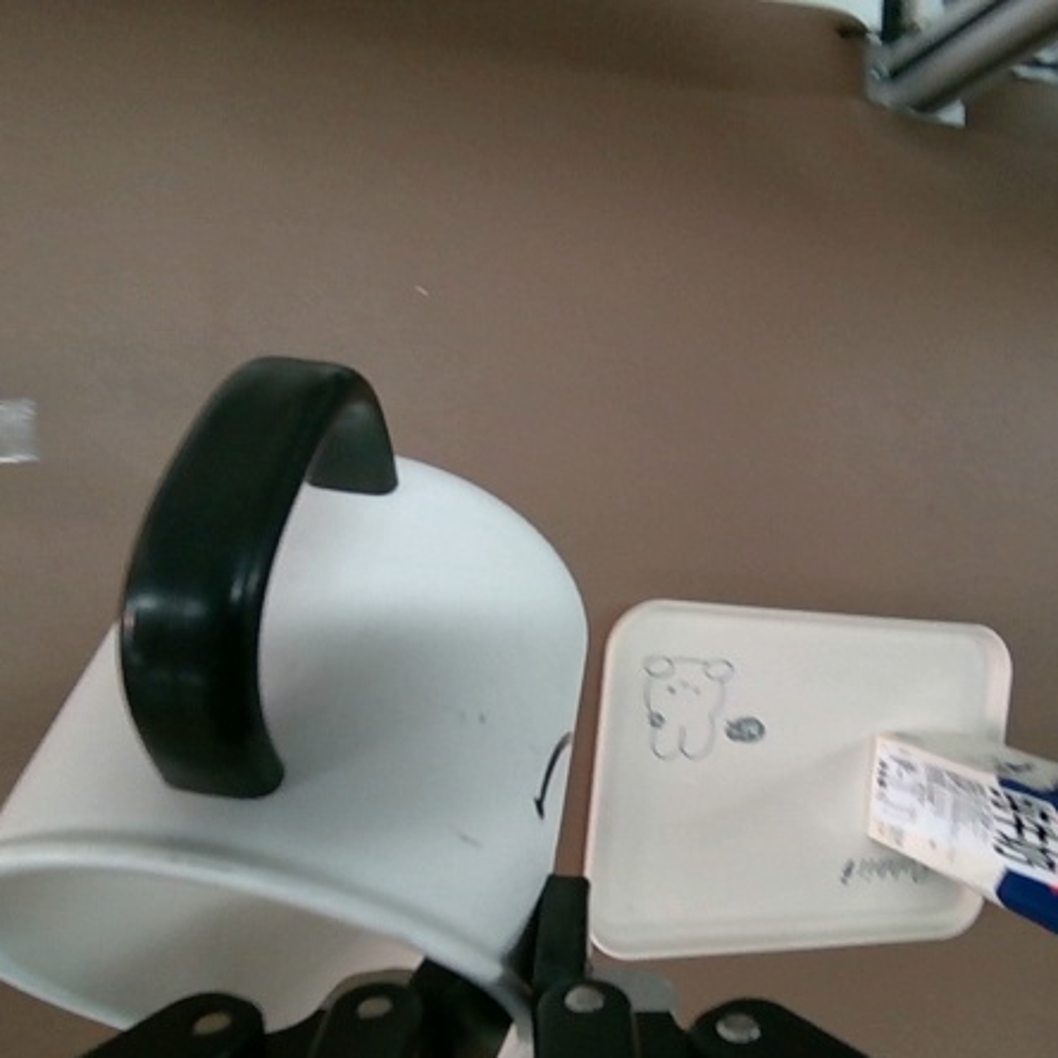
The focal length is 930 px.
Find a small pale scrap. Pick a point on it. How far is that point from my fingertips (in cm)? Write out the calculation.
Where the fingertips would meet: pixel (523, 931), depth ≈ 16.4 cm
Small pale scrap: pixel (5, 422), depth ≈ 44.3 cm
Forward = object depth - fingertip depth = 44.3 - 16.4 = 27.9 cm
Right of the fingertips ≈ -26.8 cm
Down from the fingertips ≈ -13.9 cm
Total distance = √(forward² + right² + down²) = √(27.9² + (-26.8)² + (-13.9)²) = 41.1 cm
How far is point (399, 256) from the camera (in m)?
0.502
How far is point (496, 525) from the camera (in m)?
0.163
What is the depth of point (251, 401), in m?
0.115
